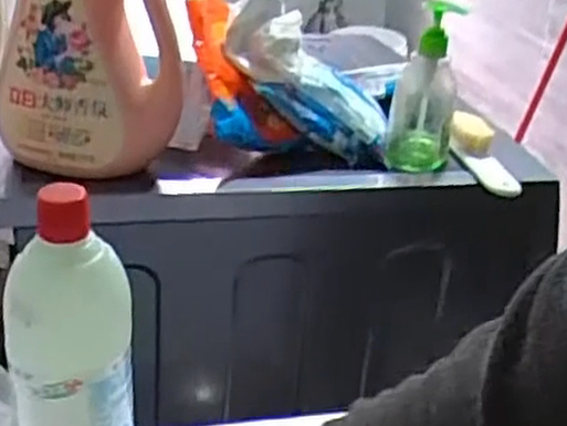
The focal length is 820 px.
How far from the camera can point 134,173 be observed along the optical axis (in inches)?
30.90

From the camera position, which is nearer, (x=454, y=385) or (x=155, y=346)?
(x=454, y=385)

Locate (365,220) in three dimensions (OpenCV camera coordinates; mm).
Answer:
(81, 8, 815)

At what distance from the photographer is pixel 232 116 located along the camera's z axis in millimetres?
779

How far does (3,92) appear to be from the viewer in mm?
739

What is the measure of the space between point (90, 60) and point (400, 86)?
1.193 ft

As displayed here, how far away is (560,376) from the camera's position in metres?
0.25

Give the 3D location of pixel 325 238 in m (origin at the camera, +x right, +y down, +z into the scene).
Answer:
(0.042, 0.025, 0.822)

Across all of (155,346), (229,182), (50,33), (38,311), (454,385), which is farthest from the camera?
(155,346)

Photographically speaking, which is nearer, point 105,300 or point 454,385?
point 454,385

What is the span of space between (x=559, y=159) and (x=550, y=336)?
169.0 cm

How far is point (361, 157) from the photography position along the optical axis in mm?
862

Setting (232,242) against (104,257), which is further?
(232,242)

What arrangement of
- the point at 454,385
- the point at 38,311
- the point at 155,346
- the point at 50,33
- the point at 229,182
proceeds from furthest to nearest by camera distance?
the point at 155,346
the point at 229,182
the point at 50,33
the point at 38,311
the point at 454,385

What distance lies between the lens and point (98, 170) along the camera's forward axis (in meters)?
0.77

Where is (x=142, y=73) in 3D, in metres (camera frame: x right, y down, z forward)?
(-0.127, -0.125, 0.734)

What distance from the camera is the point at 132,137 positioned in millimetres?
758

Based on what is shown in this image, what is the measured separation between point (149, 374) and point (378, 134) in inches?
13.83

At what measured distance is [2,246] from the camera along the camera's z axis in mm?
768

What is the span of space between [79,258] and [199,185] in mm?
390

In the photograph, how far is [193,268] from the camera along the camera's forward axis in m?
0.82

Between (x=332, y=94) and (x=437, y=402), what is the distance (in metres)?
0.57

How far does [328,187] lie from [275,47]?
0.482 feet
